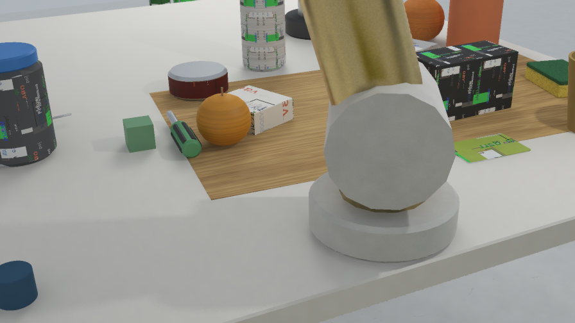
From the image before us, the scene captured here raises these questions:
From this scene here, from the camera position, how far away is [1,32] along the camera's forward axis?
4.287 feet

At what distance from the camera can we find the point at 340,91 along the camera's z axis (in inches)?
21.43

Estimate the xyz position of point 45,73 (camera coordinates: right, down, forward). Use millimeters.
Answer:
(-386, -141, 1065)

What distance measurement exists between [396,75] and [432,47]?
21.95 inches

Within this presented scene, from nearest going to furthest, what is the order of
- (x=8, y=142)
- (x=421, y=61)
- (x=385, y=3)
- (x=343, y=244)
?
1. (x=385, y=3)
2. (x=343, y=244)
3. (x=8, y=142)
4. (x=421, y=61)

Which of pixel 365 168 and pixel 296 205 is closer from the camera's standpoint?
pixel 365 168

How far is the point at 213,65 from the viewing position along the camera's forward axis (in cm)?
97.0

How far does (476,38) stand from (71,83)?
648mm

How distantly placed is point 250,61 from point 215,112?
0.303 metres

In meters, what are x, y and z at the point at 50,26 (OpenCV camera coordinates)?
(-0.476, -0.271, 1.342)

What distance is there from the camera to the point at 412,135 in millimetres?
526

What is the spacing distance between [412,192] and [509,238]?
12.2 centimetres

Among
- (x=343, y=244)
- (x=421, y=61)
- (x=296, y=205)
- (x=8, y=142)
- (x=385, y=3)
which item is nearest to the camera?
(x=385, y=3)

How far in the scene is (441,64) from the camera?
0.813 meters

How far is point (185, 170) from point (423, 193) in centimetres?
29.4

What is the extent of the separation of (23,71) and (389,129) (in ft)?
1.374

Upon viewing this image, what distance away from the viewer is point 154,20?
1370mm

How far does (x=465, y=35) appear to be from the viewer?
3.599 ft

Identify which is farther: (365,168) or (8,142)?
(8,142)

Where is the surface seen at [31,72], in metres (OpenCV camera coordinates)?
(-0.278, -0.096, 0.725)

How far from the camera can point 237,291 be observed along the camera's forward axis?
53.7 cm

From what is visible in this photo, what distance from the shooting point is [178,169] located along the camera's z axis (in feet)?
2.431
